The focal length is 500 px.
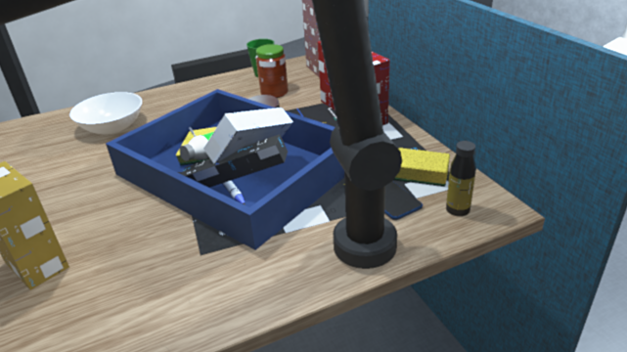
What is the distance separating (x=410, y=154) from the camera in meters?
0.985

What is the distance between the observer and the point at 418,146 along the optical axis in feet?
3.525

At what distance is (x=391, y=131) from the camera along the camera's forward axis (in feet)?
3.714

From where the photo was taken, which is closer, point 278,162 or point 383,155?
point 383,155

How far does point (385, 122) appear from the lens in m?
1.155

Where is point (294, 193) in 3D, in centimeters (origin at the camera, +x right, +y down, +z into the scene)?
(-3.2, 2.9, 87.3)

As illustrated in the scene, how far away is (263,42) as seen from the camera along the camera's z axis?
1426 mm

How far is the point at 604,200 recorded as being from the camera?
96.8 cm

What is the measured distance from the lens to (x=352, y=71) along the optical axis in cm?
61.4

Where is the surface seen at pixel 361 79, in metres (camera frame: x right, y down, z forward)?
(0.060, -0.120, 0.623)

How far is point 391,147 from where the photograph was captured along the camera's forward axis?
676 millimetres

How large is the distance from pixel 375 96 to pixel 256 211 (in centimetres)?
27.9

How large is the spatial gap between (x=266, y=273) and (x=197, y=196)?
0.626 ft

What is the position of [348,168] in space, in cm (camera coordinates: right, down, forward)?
(4.7, -1.0, 67.9)

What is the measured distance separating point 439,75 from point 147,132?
758mm

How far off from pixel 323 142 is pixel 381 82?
7.66 inches

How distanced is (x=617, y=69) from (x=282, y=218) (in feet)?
2.080

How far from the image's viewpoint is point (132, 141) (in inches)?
40.90

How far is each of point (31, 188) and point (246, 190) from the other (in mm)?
365
